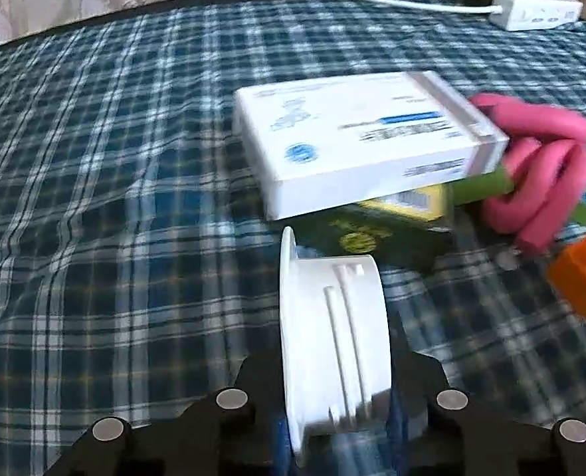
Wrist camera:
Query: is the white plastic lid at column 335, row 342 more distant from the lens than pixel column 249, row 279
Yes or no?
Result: No.
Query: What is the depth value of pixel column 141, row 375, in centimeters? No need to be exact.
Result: Approximately 14 cm.
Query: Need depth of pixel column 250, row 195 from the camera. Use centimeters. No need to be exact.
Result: Approximately 20 cm.
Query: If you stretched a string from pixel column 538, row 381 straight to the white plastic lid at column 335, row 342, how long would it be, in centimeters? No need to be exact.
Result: Approximately 10 cm.
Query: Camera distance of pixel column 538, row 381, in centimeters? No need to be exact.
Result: Approximately 13 cm.
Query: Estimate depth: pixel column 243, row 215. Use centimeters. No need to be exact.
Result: Approximately 19 cm.
